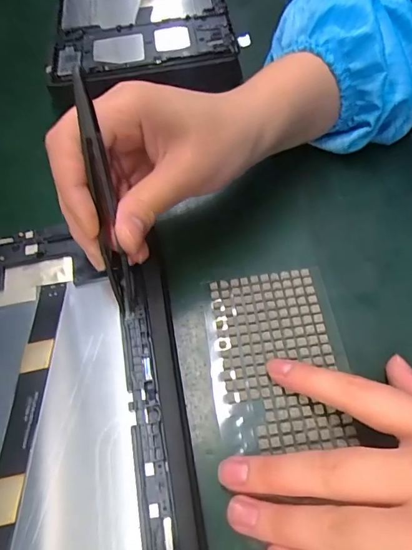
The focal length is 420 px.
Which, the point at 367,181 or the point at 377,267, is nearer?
the point at 377,267

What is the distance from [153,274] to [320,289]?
97mm

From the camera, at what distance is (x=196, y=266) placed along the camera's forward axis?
0.254 meters

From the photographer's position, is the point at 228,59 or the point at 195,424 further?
the point at 228,59

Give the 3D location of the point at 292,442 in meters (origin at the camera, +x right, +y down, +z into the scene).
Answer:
(0.041, 0.079, 0.198)

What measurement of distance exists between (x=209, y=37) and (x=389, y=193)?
0.197 metres

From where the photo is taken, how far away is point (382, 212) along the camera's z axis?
267 millimetres

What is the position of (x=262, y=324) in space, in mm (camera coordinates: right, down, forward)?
(31, 27, 231)

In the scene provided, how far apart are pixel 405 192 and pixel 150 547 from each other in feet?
0.809

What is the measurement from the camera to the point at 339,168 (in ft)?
0.939

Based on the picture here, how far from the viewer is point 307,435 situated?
0.199 metres

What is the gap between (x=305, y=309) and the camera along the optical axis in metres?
0.232

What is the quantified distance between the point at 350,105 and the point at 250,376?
0.181 meters

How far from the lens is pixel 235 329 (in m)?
0.232

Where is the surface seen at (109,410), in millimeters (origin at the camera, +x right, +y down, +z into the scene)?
(-44, 62, 192)

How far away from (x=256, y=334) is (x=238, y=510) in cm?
8.5

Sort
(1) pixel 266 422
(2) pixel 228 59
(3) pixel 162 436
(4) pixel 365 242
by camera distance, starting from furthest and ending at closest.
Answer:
(2) pixel 228 59, (4) pixel 365 242, (1) pixel 266 422, (3) pixel 162 436

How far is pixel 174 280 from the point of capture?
0.249 m

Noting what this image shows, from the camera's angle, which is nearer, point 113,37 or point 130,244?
point 130,244

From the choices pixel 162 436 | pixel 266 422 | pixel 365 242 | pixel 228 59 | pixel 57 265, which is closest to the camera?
pixel 162 436

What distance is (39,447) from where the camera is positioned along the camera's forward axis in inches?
7.26

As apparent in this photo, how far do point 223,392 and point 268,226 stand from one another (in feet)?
0.356

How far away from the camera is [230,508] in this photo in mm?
182
